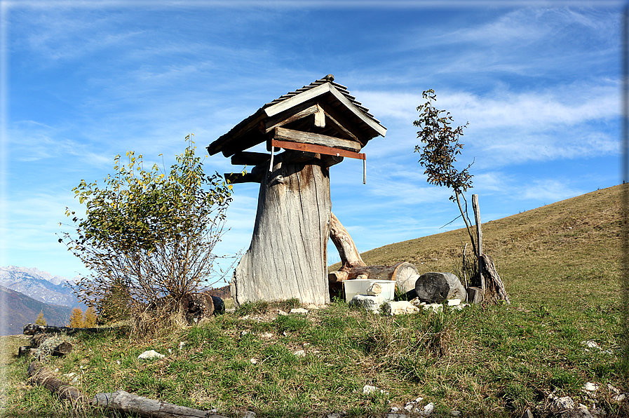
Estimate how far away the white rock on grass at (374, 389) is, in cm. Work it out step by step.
Opposite edges: (362, 392), (388, 392)
Real size ≈ 33.9 cm
Apparent size = 388 - 362 = 26 px
Focal length ≈ 410 px
Distance = focal length × real size / apparent size = 410 × 33.9 / 26 = 534.6 cm
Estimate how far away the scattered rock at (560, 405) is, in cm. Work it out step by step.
Opposite edges: (550, 406), (574, 404)
Real size ≈ 28.6 cm
Apparent size = √((574 - 550)² + (406 - 404)²) = 24 px
Distance = focal length × real size / apparent size = 410 × 28.6 / 24 = 488.6 cm
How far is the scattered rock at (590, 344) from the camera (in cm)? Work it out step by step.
Opposite edges: (580, 343), (598, 345)
Real size ≈ 30.5 cm
Apparent size = √((598 - 580)² + (345 - 343)²) = 18 px
Distance = focal length × real size / apparent size = 410 × 30.5 / 18 = 694.7 cm
